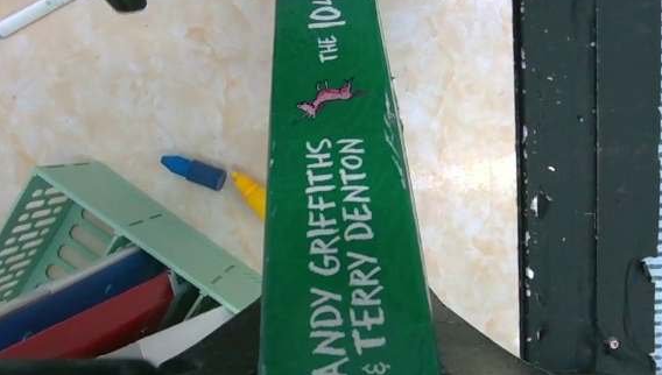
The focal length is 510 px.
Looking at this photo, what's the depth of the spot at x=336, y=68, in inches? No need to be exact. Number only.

4

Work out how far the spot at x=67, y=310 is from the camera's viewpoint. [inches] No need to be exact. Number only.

12

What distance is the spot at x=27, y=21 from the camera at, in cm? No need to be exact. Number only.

47

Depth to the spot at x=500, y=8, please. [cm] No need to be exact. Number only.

43

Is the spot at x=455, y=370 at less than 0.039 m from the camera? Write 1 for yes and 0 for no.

0

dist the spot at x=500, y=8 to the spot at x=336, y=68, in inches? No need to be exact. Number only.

15

